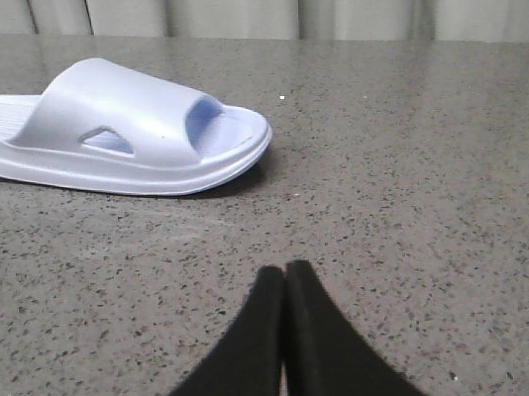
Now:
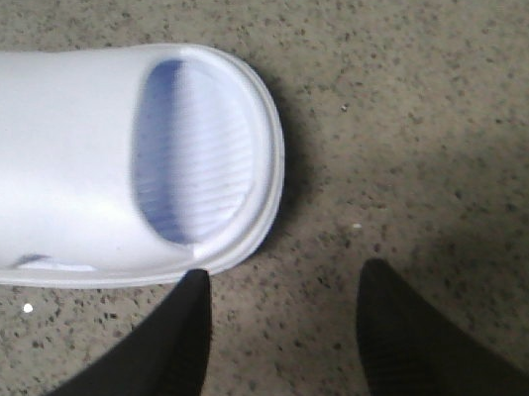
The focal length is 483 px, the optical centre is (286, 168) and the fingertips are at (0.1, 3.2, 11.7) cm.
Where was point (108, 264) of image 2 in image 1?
[148, 149]
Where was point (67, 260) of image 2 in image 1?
[124, 139]
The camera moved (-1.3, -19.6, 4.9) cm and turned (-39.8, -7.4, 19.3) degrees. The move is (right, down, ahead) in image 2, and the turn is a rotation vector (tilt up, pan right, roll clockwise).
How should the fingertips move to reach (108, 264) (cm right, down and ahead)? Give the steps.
In image 1: (148, 149)
Lens distortion: small
Without the rotation = (148, 149) rotated by (39.8, 7.4, -19.3) degrees = (120, -193)
Disparity in y = -193 - 264 = -457 px
Pixels from centre = -193 - 168 = -361 px
Depth = (focal length * move down - pixels from centre * move ahead) / disparity = (483 * (-19.6) - (-361) * 4.9) / (-457) = (-9466.8 - (-1768.9)) / (-457) = -7697.9 / (-457) = 16.8 cm
Right of the camera = (x - centre x) * depth / focal length = (108 - 286) * 16.8 / 483 = -6.2 cm
Down from the camera = (y - centre y) * depth / focal length = (264 - 168) * 16.8 / 483 = 3.3 cm
Offset = (right, down, depth) - fingertips = (-6.2, 3.3, 16.8) - (0.1, 3.2, 11.7) = (-6.3, 0.1, 5.1) cm
Between the fingers? no
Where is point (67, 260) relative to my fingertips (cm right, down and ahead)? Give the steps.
In image 1: (124, 139)
Lens distortion: small
Without the rotation = (124, 139) rotated by (39.8, 7.4, -19.3) degrees = (87, -194)
Disparity in y = -194 - 260 = -454 px
Pixels from centre = -194 - 168 = -362 px
Depth = (focal length * move down - pixels from centre * move ahead) / disparity = (483 * (-19.6) - (-362) * 4.9) / (-454) = (-9466.8 - (-1773.8)) / (-454) = -7693 / (-454) = 16.9 cm
Right of the camera = (x - centre x) * depth / focal length = (67 - 286) * 16.9 / 483 = -7.7 cm
Down from the camera = (y - centre y) * depth / focal length = (260 - 168) * 16.9 / 483 = 3.2 cm
Offset = (right, down, depth) - fingertips = (-7.7, 3.2, 16.9) - (0.1, 3.2, 11.7) = (-7.8, 0.0, 5.2) cm
Between the fingers? no
